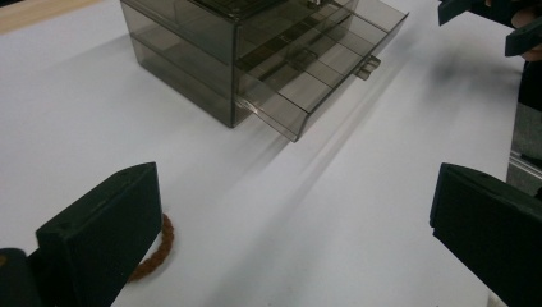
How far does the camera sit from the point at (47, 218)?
It's roughly 19.3 cm from the lens.
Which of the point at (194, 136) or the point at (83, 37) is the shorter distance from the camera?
I'd say the point at (194, 136).
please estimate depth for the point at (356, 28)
I'd estimate 35.6 cm.
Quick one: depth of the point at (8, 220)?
The camera is 18.8 cm from the point at (8, 220).
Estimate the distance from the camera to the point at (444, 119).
Approximately 31.4 cm.
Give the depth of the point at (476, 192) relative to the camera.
It's 7.2 cm away.
